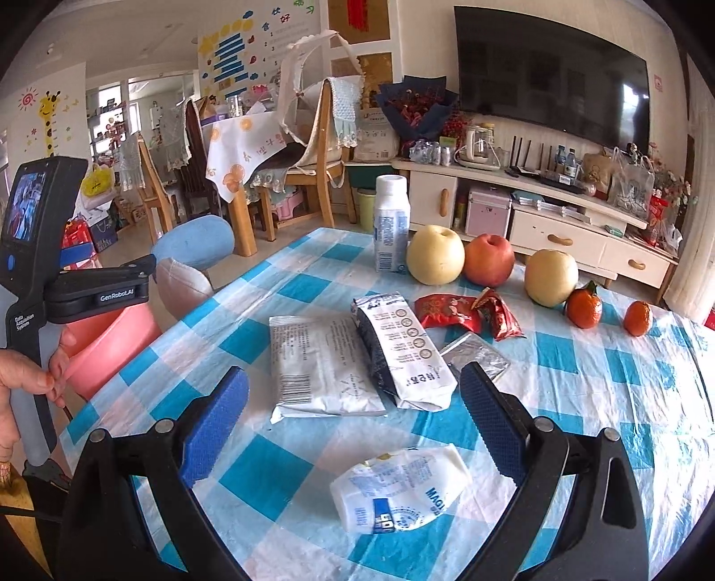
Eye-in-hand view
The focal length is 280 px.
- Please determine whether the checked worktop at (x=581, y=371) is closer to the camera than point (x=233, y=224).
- yes
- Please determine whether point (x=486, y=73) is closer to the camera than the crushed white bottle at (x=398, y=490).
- no
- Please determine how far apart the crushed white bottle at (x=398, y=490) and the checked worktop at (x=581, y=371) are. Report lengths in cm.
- Somewhere around 23.8 centimeters.
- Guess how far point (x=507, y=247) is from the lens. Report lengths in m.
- Its depth is about 0.322 meters.
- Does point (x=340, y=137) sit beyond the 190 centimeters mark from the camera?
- no
